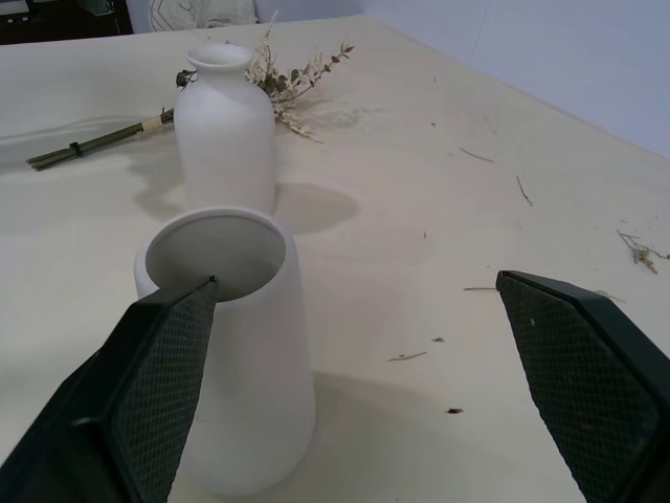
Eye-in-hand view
delta depth the point at (268, 478) vs the point at (523, 285)? Tell me briefly.
About 0.090 m further away.
delta depth the point at (533, 169) vs the point at (374, 234)? Tell me briefly.
About 0.106 m further away.
delta depth the point at (162, 123) vs the point at (117, 181)? Tell me briefly.
About 0.059 m further away.
how far is the point at (162, 123) from the point at (374, 234) in real life
Tell me briefly.
Around 0.269 m.
Tell me the distance from the viewpoint to the point at (227, 152). Tell me briefly.
About 0.298 m.
Distance, the point at (523, 285) to the point at (268, 478)? Answer in a sentence.
It's about 0.147 m.
If you stretched a string from the point at (227, 152) straight to the point at (117, 181), how long would it be? Answer in a sentence.
The distance is about 0.158 m.
